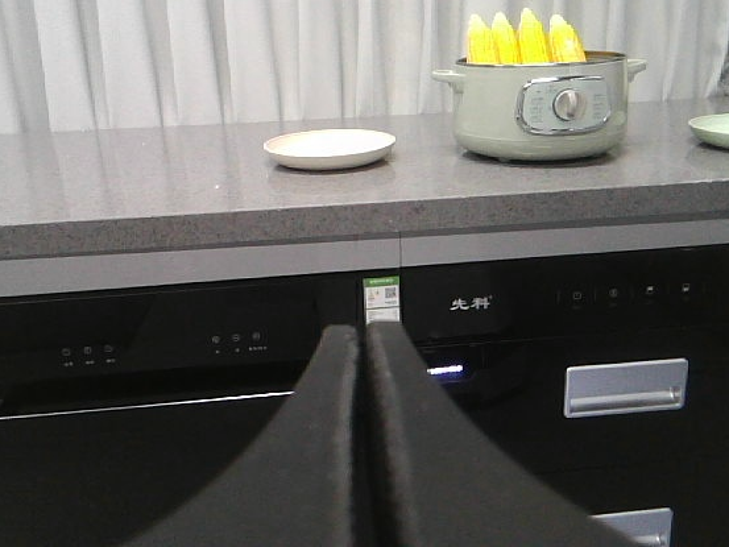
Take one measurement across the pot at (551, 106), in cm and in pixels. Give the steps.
Real size: about 23.0 cm
Opposite edges: (453, 113), (627, 102)
Apparent size = sqrt((627 - 453)^2 + (113 - 102)^2) = 174 px
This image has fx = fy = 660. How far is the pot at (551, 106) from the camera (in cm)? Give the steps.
Depth = focal length * real size / apparent size = 660 * 23.0 / 174 = 87.2 cm
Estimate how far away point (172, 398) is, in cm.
79.8
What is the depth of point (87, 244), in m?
0.74
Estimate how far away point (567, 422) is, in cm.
85.7
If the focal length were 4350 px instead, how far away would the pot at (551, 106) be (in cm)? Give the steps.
Depth = focal length * real size / apparent size = 4350 * 23.0 / 174 = 575.0 cm
